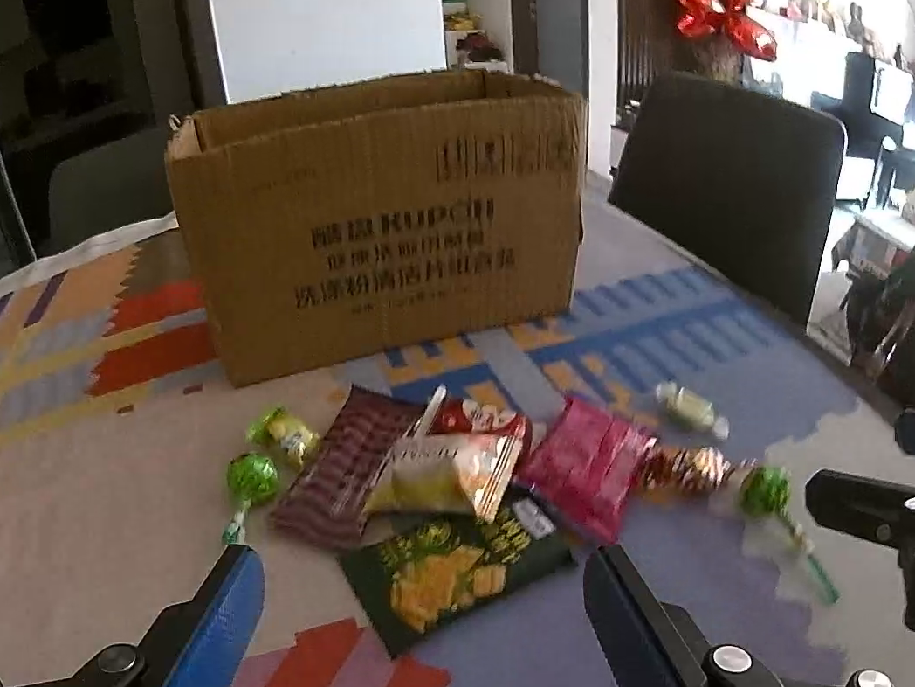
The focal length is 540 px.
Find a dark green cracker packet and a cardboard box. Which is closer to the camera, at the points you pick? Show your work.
Dark green cracker packet: at (451, 565), depth ≈ 20.8 cm
Cardboard box: at (359, 218), depth ≈ 26.9 cm
Comparison: 20.8 < 26.9
Closer: dark green cracker packet
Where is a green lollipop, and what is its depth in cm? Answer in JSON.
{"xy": [252, 479], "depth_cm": 24.1}
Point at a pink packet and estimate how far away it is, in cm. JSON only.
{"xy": [587, 463], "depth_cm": 23.3}
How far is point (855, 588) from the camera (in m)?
0.179
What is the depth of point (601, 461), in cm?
23.2
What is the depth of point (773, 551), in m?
0.204
